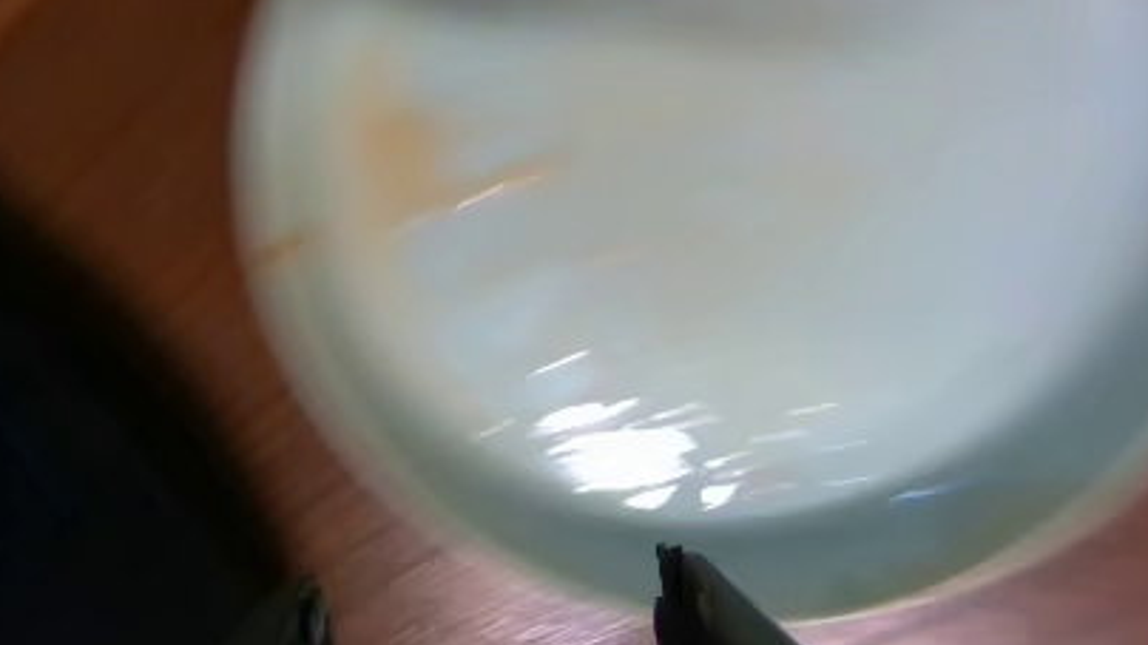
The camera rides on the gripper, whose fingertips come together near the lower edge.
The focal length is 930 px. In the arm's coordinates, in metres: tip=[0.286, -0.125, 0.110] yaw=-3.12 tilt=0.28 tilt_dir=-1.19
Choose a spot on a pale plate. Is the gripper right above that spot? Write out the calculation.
Pale plate: at (765, 188)
Spot straight below the gripper: (525, 365)
Error right in the image ~ 0.050 m
Error up in the image ~ 0.041 m
Image right, in the arm's axes = (cos(yaw), sin(yaw)) = (cos(-3.12), sin(-3.12)) = (-1.000, -0.022)
Image up, in the arm's axes = (-sin(yaw), cos(yaw)) = (0.022, -1.000)
Move = error right * image right + error up * image up = 0.050 * (-1.000, -0.022) + 0.041 * (0.022, -1.000) = (-0.049, -0.042) m
Target = tip + move = (0.286, -0.125) + (-0.049, -0.042) = (0.237, -0.167) m
Length of the move = sqrt((-0.049)**2 + (-0.042)**2) = 0.065 m
Lined up (within 0.02 m)? 0.065 >= 0.02, so no
